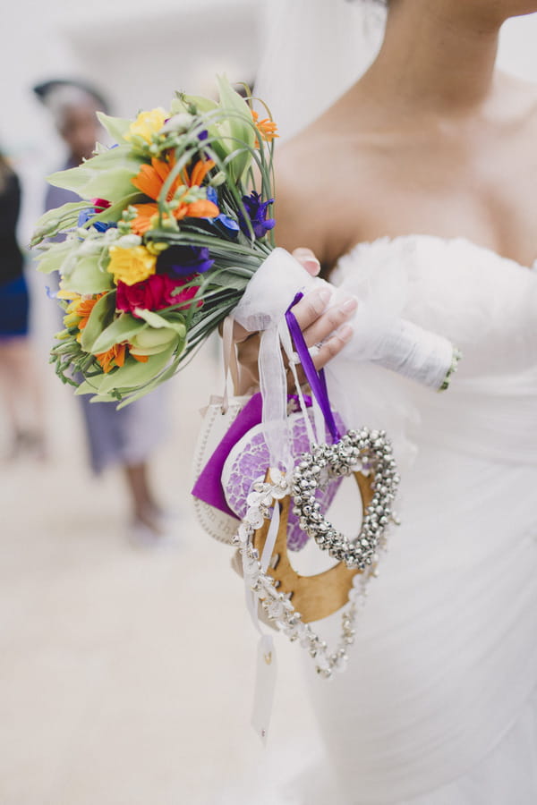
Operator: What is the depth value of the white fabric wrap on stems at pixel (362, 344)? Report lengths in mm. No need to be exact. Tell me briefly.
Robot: About 736 mm from the camera.
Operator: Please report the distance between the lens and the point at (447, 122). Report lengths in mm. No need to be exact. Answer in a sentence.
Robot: That's 878 mm.
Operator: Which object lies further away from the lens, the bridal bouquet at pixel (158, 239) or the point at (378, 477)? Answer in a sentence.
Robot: The farther one is the point at (378, 477).
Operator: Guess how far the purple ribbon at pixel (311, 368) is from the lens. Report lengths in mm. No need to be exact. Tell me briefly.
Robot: Approximately 723 mm.
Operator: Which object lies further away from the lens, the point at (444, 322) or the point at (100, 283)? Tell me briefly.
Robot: Probably the point at (444, 322).
